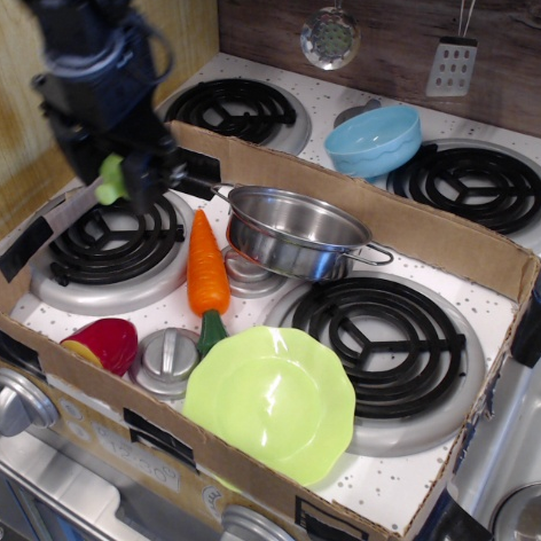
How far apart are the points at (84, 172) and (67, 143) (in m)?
0.029
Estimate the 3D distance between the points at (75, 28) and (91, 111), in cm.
5.4
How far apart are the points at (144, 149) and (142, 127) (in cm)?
1.2
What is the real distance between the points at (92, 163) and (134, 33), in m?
0.105
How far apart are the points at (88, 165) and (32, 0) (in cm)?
13.2
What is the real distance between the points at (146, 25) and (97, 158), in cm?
10.5
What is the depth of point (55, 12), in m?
0.316
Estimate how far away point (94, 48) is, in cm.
33.0
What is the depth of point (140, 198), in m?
0.405
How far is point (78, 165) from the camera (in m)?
0.424
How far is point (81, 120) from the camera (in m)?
0.378
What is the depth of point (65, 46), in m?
0.333
